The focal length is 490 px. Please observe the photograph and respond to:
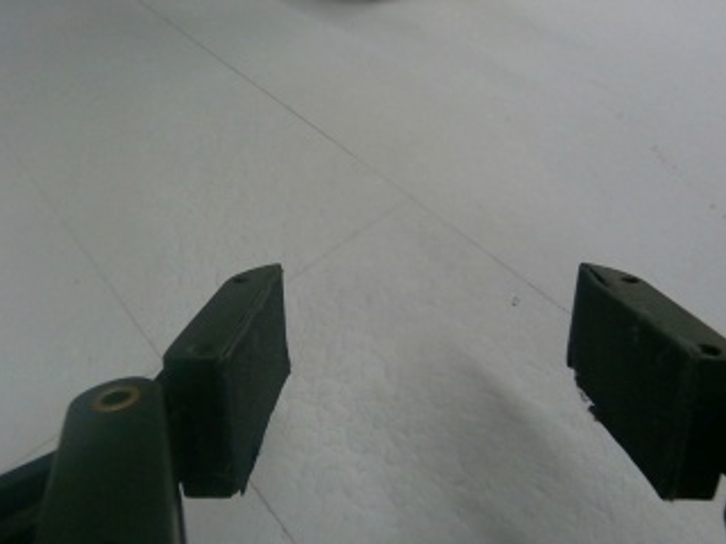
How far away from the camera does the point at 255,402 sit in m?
0.079

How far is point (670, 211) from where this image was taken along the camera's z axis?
0.163m

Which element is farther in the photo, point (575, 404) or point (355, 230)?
point (355, 230)

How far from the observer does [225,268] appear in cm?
15.3

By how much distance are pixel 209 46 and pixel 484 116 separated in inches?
5.25

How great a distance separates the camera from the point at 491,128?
192 millimetres

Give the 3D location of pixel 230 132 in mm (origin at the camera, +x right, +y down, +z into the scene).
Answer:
(-51, -54, 194)

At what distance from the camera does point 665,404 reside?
0.068m

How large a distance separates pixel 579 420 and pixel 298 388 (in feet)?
0.236

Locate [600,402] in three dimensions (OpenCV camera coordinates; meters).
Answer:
(0.042, 0.023, 0.085)

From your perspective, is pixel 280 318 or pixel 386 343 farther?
pixel 386 343

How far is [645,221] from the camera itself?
0.529 feet

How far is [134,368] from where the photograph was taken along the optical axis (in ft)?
0.440

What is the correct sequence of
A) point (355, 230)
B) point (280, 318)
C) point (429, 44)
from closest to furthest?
point (280, 318) < point (355, 230) < point (429, 44)

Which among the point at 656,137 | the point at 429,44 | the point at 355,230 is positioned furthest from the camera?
the point at 429,44

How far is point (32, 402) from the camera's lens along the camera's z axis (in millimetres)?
129

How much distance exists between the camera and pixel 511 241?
157 millimetres

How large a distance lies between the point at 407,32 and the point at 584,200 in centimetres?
12.7

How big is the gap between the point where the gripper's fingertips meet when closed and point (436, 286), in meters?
0.036

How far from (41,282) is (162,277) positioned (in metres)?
0.036

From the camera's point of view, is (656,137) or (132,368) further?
(656,137)

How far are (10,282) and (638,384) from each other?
0.554 ft

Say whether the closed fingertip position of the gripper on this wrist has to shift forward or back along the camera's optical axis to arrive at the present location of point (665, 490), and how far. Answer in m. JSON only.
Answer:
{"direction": "back", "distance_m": 0.043}

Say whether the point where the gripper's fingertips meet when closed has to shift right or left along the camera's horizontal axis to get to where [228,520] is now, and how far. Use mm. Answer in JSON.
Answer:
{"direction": "left", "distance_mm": 44}

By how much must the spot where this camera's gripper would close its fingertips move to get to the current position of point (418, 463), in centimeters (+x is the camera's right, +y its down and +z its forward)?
(-0.1, 3.9, 0.5)

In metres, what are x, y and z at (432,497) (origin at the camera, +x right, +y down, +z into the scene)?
(0.016, 0.052, 0.112)

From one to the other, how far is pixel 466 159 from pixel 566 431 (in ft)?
0.336
